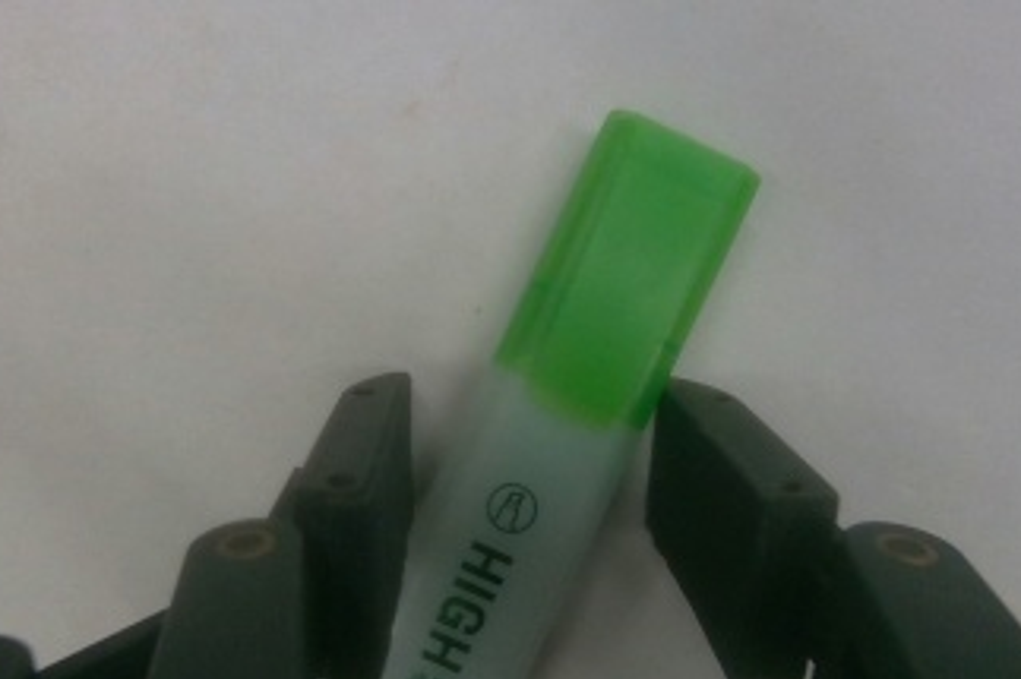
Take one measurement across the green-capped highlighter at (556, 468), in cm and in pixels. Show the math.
Actual size ~ 2.2 cm
Edges: (472, 429), (612, 495)
Apparent size = sqrt((612 - 472)**2 + (495 - 429)**2) = 155 px
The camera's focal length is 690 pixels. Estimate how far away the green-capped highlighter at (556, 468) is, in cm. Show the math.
Distance = focal length * actual size / apparent size = 690 * 2.2 / 155 = 9.8 cm
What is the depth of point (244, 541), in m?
0.065
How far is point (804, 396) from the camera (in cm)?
10.9
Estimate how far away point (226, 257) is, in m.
0.110
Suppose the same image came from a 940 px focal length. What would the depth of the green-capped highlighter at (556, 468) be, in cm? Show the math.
Distance = focal length * actual size / apparent size = 940 * 2.2 / 155 = 13.3 cm
